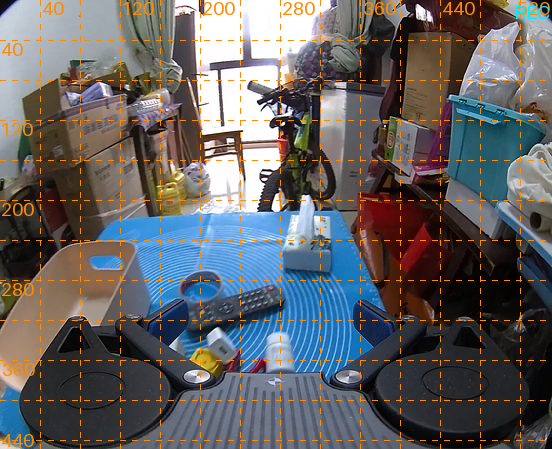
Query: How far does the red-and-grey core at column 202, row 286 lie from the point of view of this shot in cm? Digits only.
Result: 46.1
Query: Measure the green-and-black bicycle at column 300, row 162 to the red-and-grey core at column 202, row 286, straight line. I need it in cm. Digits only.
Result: 80.3
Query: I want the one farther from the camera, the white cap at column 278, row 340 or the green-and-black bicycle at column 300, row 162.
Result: green-and-black bicycle
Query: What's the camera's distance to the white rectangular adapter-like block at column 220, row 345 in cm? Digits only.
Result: 30.6
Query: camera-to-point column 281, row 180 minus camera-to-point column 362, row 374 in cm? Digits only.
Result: 81.1
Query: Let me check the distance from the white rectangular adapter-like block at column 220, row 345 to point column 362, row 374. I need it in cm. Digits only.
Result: 28.0
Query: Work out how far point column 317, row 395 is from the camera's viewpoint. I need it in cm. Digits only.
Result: 5.2
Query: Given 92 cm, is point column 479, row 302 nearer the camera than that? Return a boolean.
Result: True
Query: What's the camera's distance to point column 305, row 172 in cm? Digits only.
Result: 112.9
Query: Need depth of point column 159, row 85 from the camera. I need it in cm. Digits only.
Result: 148.1
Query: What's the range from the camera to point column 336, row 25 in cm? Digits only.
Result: 138.7
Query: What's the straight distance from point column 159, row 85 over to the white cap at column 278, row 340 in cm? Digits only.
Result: 191.3
